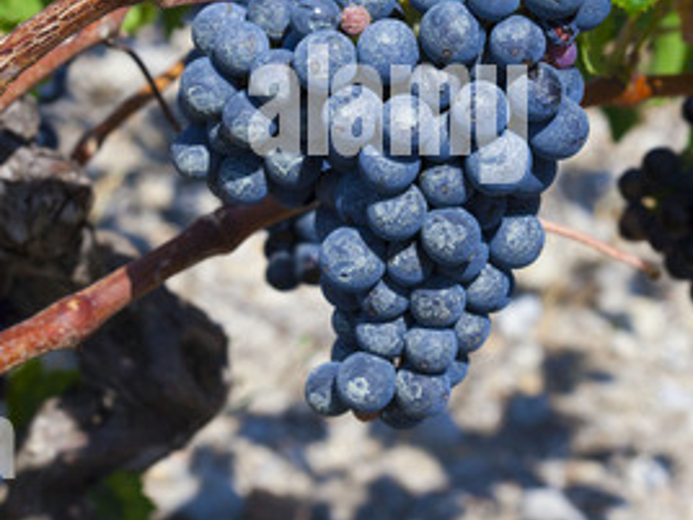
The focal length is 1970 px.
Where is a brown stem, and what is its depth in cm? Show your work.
Location: (603, 249)
Endpoints: (541, 221), (660, 275)
Size in the image = √((660 - 541)² + (275 - 221)²) = 131 px
Actual size ≈ 3.9 cm
Depth = focal length · actual size / size in the image = 1970 · 3.9 / 131 = 58.6 cm
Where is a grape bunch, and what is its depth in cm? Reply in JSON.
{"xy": [402, 146], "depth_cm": 46.1}
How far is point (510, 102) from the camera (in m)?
0.47
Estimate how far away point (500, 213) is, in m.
0.49
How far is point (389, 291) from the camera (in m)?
0.48
